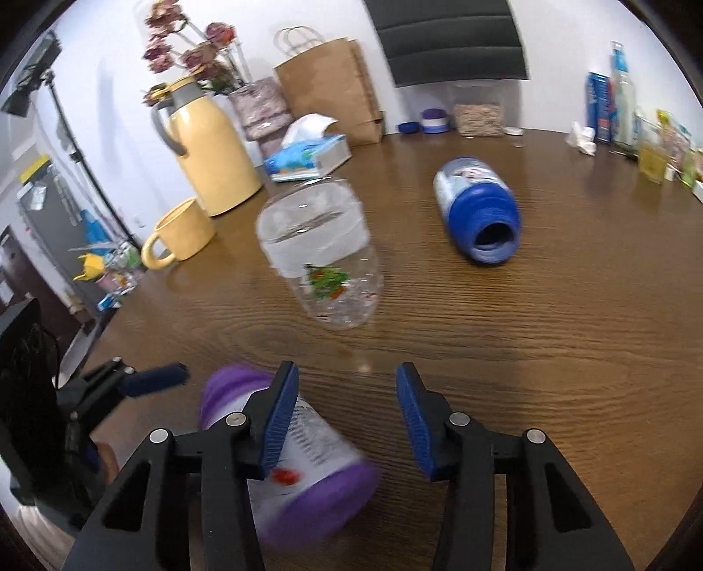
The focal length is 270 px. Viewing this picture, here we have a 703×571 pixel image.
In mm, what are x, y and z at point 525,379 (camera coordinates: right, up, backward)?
(105, -49, -131)

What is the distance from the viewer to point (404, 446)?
0.429 ft

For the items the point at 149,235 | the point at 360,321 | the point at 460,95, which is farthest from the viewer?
the point at 149,235

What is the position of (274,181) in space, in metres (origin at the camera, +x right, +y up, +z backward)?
(-0.149, 0.234, -0.502)

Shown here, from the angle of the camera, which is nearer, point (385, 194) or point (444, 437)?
point (444, 437)

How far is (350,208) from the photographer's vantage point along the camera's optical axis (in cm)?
14.1

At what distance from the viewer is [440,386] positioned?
0.486 feet

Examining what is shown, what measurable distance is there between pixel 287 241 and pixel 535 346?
16.3 cm

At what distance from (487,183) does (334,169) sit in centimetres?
34.3

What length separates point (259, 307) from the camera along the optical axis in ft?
0.819

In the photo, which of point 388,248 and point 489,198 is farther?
point 388,248

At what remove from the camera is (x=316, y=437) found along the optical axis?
9.8 cm

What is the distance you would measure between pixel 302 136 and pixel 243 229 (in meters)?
0.213

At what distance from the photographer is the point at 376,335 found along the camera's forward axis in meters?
0.188

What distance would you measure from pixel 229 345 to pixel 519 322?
0.773 ft

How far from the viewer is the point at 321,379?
177 millimetres

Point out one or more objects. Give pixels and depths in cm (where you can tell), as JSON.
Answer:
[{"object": "yellow flask", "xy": [206, 149], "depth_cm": 40.1}, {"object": "tissue box", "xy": [307, 153], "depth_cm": 41.2}, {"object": "clear printed jar", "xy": [320, 254]}, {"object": "purple container", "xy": [307, 465], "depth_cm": 8.5}, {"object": "blue container", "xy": [479, 215], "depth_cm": 16.5}, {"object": "yellow mug", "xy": [180, 233], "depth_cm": 37.3}]

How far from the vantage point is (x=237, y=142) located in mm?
446
